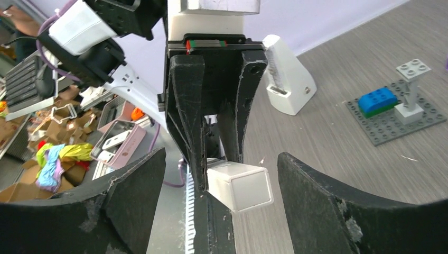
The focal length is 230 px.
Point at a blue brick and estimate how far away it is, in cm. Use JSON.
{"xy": [380, 98], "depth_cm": 46.2}
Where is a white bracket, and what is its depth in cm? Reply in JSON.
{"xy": [287, 79], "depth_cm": 54.2}
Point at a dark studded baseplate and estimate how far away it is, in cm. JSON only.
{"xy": [383, 128], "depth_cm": 46.4}
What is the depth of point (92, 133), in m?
2.933
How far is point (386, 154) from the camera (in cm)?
44.3
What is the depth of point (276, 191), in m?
0.511
